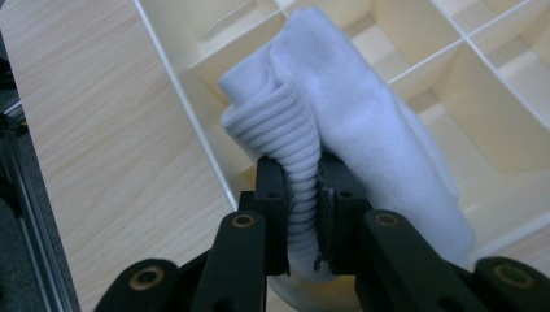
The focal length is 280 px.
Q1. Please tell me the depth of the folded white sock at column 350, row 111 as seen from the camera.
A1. Around 10cm.

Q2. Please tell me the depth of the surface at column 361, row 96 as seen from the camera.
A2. Around 9cm.

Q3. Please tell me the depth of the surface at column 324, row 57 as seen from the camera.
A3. Around 10cm.

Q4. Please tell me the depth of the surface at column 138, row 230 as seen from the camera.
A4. Around 19cm.

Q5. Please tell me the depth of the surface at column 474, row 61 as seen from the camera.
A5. Around 12cm.

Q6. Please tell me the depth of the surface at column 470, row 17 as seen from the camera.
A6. Around 17cm.

